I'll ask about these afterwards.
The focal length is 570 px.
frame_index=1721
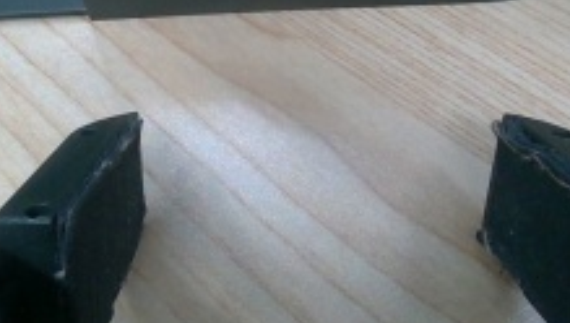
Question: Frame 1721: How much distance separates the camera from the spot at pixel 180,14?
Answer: Somewhere near 128 millimeters.

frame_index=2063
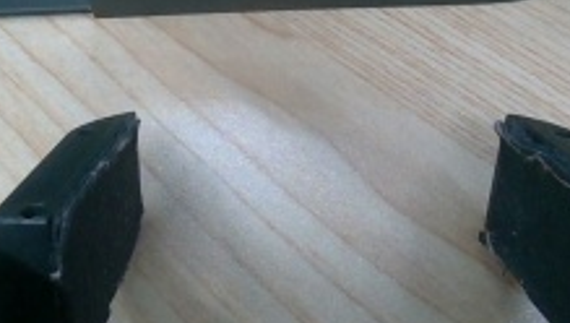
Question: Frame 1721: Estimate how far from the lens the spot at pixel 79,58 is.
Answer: Its depth is about 122 millimeters.

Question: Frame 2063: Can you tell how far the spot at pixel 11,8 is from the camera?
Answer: The camera is 126 millimeters from the spot at pixel 11,8.

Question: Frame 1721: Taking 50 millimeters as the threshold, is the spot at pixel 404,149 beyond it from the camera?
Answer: Yes.

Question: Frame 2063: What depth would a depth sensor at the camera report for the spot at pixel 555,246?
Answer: Roughly 76 millimeters.

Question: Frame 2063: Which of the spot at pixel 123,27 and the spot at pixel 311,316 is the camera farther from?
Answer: The spot at pixel 123,27 is farther.

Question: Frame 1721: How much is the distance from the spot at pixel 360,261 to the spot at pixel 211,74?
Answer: Approximately 50 millimeters.

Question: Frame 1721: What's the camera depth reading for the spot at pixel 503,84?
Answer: That's 123 millimeters.

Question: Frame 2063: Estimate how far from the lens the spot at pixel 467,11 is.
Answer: Its depth is about 131 millimeters.

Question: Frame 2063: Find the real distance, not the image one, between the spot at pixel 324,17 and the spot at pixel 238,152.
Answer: About 40 millimeters, straight-line.

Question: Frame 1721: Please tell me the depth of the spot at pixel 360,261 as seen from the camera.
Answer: 105 millimeters or so.

